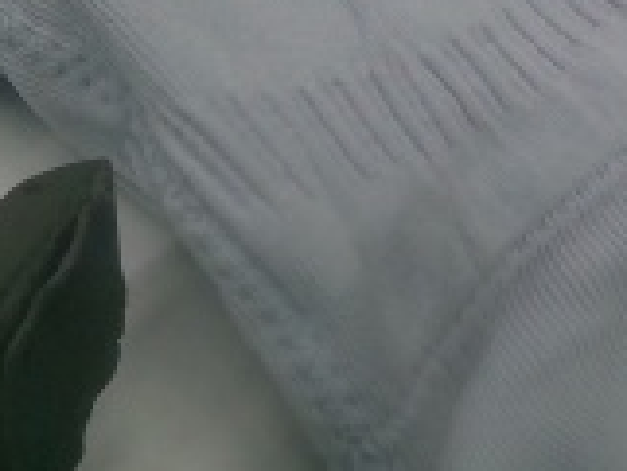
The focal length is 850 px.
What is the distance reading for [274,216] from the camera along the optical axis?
106 millimetres

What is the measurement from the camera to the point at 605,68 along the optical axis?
0.496ft

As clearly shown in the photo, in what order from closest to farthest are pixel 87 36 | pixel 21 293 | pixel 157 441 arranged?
pixel 21 293, pixel 87 36, pixel 157 441

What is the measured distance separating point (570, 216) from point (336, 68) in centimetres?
4.3

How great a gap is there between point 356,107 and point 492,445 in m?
0.049

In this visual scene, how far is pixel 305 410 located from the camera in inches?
4.18

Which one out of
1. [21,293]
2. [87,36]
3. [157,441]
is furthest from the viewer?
[157,441]

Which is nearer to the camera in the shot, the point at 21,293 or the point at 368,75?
the point at 21,293

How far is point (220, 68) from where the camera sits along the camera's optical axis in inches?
4.31

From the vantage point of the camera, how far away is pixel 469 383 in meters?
0.115

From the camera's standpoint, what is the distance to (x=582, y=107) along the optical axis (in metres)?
0.143

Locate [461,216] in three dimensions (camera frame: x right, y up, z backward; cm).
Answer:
(2.1, 0.3, -12.3)

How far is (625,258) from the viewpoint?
0.133 m

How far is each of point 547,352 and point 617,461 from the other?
0.66 inches

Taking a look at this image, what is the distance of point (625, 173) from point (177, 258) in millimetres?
74

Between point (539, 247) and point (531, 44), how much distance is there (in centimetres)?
4.0

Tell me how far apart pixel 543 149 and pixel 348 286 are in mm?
46

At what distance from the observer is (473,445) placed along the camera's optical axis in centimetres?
11.1

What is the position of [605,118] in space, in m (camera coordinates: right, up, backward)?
(0.050, 0.020, -0.144)

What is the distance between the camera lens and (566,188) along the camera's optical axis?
0.132 meters

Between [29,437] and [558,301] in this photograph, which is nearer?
[29,437]

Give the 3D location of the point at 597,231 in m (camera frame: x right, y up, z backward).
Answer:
(0.044, 0.001, -0.132)

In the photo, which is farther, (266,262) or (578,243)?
(578,243)
